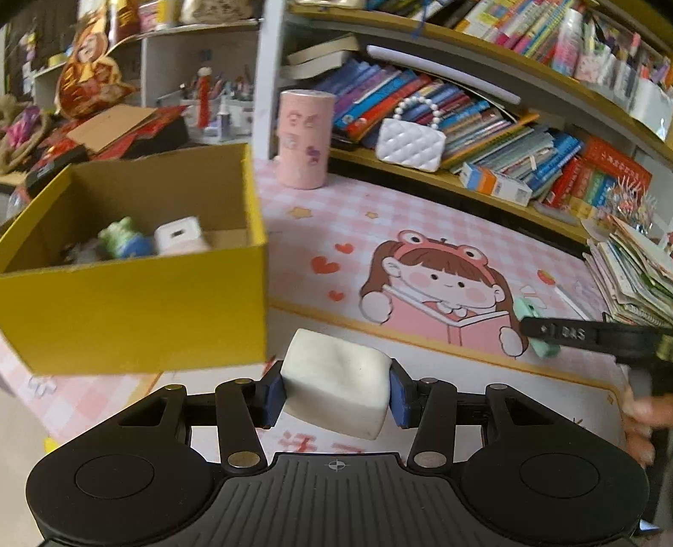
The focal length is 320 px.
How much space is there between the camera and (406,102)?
0.541 metres

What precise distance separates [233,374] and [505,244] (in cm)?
48.7

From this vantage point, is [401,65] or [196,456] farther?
[401,65]

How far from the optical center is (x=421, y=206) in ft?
1.830

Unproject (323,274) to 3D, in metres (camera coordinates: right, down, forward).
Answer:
(-0.015, 0.002, 0.365)

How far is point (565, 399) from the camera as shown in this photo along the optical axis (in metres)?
0.262

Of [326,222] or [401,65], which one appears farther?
[401,65]

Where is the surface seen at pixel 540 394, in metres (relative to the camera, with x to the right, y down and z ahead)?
(0.215, 0.124, 0.267)

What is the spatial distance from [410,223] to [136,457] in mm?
490

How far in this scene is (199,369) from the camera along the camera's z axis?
9.54 inches

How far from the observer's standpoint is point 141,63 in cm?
63.5

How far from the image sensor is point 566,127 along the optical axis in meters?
0.549

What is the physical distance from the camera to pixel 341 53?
513mm

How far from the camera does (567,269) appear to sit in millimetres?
491

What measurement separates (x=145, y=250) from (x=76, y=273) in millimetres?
165

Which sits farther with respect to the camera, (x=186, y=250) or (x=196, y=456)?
(x=186, y=250)

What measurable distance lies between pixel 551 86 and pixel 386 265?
554mm
